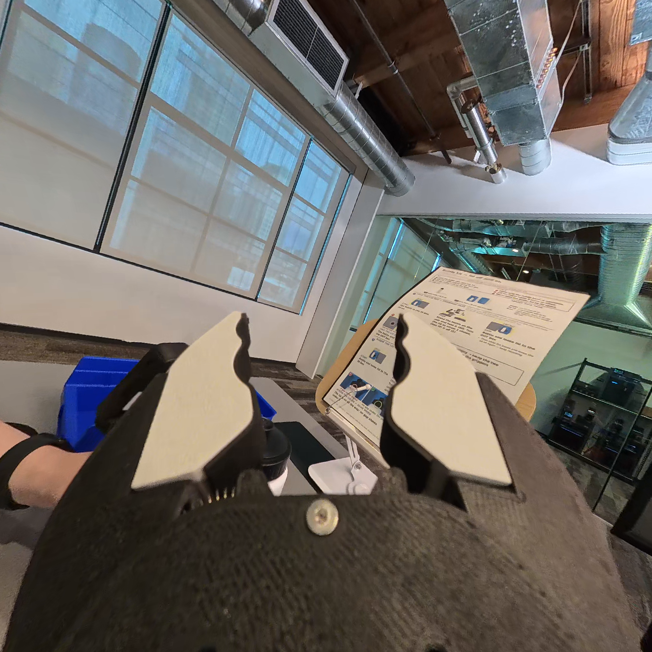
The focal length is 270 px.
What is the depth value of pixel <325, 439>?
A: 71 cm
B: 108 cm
A: 71 cm
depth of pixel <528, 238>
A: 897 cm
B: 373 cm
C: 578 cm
B: 373 cm
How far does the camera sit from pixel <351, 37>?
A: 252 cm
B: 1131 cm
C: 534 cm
A: 252 cm
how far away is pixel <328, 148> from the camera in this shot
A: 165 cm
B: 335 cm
B: 335 cm
